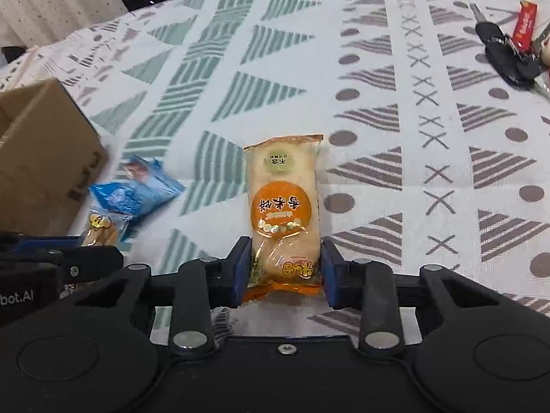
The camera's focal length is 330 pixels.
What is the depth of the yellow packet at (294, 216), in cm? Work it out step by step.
Actual size ≈ 3.1 cm
Edge pixels: (250, 217), (318, 216)
Apparent size = √((318 − 250)² + (217 − 216)²) = 68 px
Distance = focal length × actual size ÷ apparent size = 330 × 3.1 ÷ 68 = 15.0 cm
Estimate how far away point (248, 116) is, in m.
0.261
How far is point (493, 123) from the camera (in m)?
0.202
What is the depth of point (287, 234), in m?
0.140
